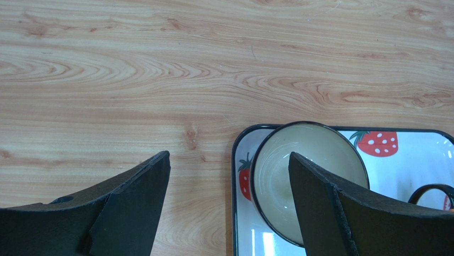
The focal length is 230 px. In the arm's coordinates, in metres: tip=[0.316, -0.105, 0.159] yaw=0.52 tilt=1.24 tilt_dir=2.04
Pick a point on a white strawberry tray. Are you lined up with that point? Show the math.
White strawberry tray: pixel (405, 155)
Where the gripper would land if lowered straight down: (211, 186)
Error right in the image ≈ 0.287 m
Error up in the image ≈ 0.052 m
Image right, in the arm's axes = (cos(yaw), sin(yaw)) = (cos(0.52), sin(0.52)) = (0.868, 0.497)
Image up, in the arm's axes = (-sin(yaw), cos(yaw)) = (-0.497, 0.868)
Move = error right × image right + error up × image up = 0.287 × (0.868, 0.497) + 0.052 × (-0.497, 0.868) = (0.223, 0.188) m
Goal = tip + move = (0.316, -0.105) + (0.223, 0.188) = (0.539, 0.083) m
Length of the move = √(0.223² + 0.188²) = 0.292 m
Lined up (within 0.02 m)? 0.292 ≥ 0.02, so no
